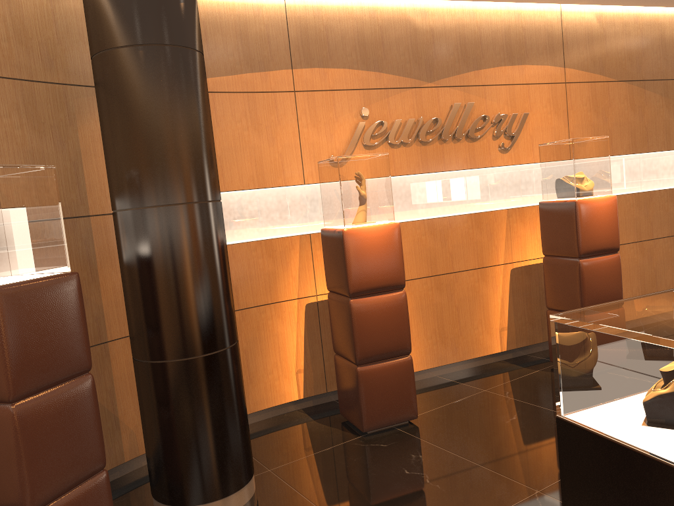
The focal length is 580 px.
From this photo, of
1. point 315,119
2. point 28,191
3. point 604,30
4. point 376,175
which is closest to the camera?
point 28,191

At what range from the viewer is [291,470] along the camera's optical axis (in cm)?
378

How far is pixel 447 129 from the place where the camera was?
5.18m

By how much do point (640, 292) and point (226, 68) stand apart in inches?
188

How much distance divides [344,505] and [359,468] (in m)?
0.44

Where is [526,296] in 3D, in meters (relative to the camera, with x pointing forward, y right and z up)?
(5.64, 1.83, -0.42)

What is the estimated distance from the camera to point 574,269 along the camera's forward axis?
4.89 metres

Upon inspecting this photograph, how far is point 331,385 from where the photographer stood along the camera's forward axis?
493 centimetres

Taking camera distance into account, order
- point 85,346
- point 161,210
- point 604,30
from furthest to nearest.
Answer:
1. point 604,30
2. point 161,210
3. point 85,346

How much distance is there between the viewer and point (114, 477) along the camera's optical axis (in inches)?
154

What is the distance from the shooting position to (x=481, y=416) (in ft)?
14.3

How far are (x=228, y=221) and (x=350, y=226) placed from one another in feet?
3.30

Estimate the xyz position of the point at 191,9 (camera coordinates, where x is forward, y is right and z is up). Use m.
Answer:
(3.20, -0.80, 1.33)

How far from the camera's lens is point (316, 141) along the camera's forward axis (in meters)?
4.77

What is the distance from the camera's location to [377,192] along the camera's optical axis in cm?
415

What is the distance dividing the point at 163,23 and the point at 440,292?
3.28m

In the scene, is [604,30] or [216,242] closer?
[216,242]

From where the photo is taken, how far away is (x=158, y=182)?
309 cm

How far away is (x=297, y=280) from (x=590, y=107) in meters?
3.46

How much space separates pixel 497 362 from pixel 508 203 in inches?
59.7

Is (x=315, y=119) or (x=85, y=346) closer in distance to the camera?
(x=85, y=346)

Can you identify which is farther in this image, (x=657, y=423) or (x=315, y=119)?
(x=315, y=119)

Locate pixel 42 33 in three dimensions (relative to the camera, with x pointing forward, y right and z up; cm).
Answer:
(355, -179, 134)
